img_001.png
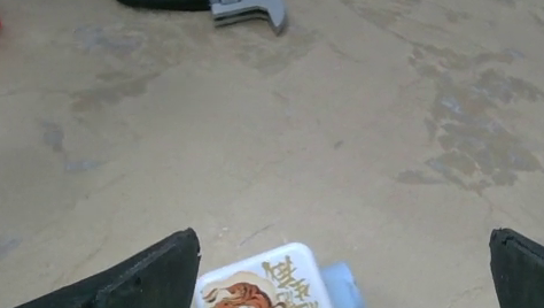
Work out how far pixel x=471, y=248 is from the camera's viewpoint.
32.0 cm
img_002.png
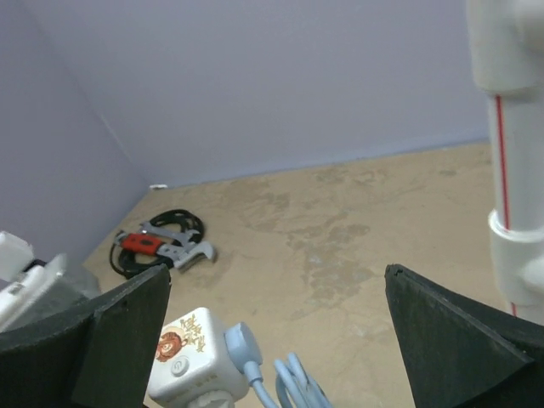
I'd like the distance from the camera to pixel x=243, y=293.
51.1 cm
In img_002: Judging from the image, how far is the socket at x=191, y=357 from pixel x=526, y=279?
22.0 cm
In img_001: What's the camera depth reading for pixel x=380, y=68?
44.0 cm
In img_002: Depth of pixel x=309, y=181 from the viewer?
67.0 cm
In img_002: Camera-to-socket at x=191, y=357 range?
25.9 cm
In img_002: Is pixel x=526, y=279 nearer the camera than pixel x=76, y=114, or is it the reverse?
pixel x=526, y=279
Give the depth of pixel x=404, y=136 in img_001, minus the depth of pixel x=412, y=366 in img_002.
27.0 cm
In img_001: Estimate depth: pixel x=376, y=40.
46.7 cm
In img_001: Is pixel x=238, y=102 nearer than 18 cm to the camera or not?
no
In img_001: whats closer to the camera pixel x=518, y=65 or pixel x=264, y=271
pixel x=264, y=271
